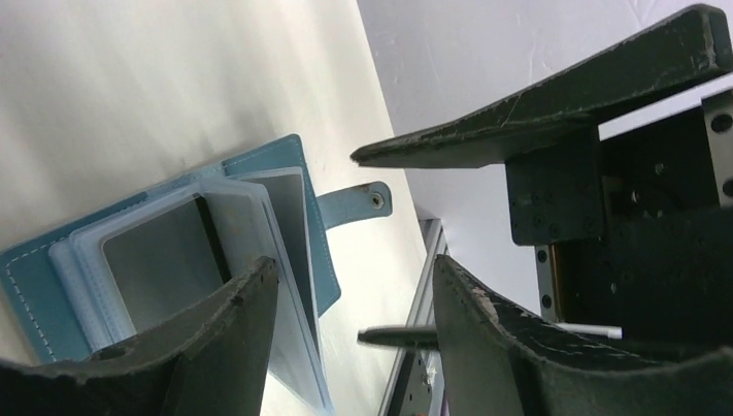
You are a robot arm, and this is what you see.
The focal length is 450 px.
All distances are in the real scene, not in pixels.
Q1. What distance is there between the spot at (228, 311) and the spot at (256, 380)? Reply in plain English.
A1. The distance separating the spot at (228, 311) and the spot at (256, 380) is roughly 2.6 cm.

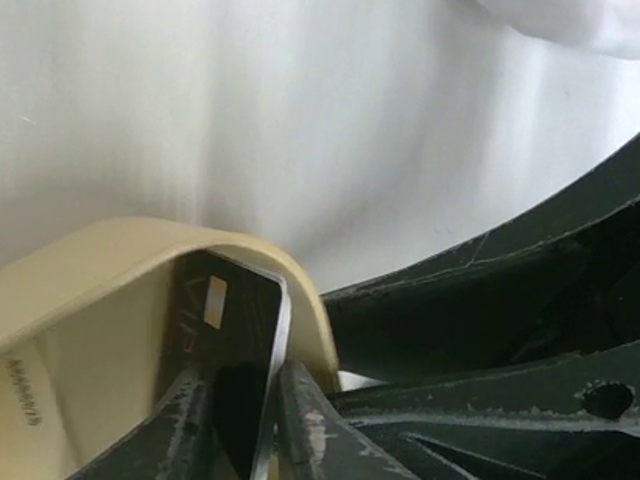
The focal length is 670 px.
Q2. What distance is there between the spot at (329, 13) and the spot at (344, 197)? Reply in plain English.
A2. The distance separating the spot at (329, 13) and the spot at (344, 197) is roughly 5.7 cm.

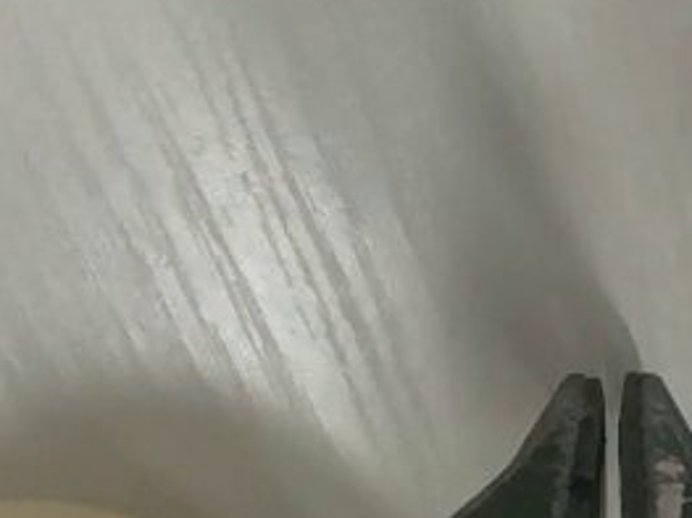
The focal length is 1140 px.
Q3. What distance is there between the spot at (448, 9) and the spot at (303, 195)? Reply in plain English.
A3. The distance separating the spot at (448, 9) and the spot at (303, 195) is roughly 3.0 cm.

